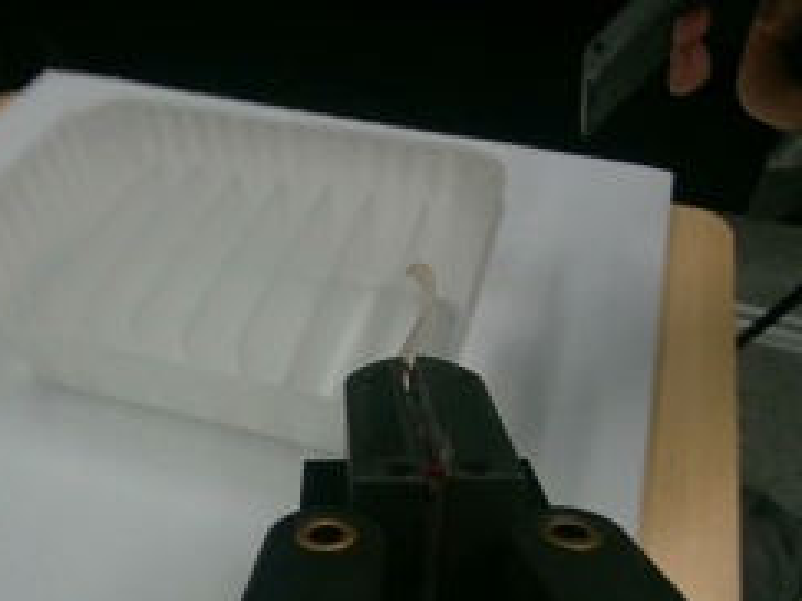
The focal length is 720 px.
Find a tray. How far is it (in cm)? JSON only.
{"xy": [219, 262], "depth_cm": 34.0}
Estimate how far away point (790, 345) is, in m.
1.178
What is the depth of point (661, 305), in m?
0.423
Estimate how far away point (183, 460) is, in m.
0.340
